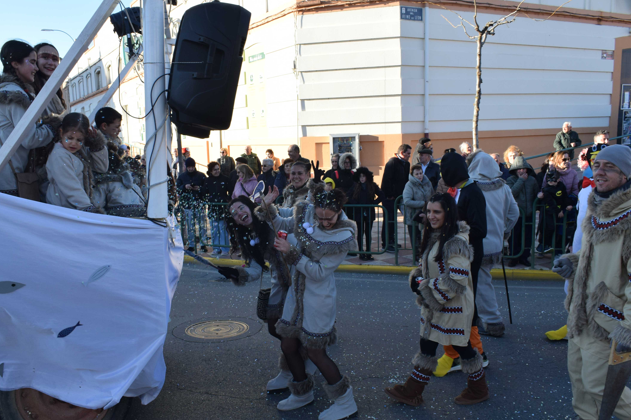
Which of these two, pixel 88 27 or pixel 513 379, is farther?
pixel 513 379

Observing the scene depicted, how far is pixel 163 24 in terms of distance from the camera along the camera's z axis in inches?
141

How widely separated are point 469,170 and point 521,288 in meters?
2.82

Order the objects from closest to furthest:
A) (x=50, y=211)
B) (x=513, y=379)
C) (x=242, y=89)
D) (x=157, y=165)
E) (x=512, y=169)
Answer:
(x=50, y=211)
(x=157, y=165)
(x=513, y=379)
(x=512, y=169)
(x=242, y=89)

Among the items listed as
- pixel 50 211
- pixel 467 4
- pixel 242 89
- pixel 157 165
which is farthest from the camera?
pixel 242 89

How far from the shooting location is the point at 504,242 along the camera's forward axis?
5.27 m

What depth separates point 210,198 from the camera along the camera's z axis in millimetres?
9604

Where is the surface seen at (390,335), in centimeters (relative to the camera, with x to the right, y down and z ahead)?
(77, 130, 533)

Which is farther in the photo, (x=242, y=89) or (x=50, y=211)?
(x=242, y=89)

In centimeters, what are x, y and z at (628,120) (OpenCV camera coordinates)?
(1059, -303, 1804)

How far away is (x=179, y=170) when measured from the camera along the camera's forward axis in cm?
1204

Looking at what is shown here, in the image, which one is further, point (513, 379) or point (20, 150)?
point (513, 379)

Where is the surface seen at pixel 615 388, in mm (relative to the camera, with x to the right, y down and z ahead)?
(1685, 1008, 2949)

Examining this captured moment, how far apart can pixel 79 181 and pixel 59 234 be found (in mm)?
702

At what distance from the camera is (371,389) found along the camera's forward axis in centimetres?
414

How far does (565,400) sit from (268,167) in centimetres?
737

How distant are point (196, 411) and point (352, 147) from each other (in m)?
11.1

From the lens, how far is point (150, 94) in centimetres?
349

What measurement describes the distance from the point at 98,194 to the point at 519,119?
1450cm

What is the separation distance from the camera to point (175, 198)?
4656 millimetres

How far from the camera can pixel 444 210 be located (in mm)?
3804

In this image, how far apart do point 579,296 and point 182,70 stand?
9.54 ft

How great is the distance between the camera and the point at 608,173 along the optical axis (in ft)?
10.5
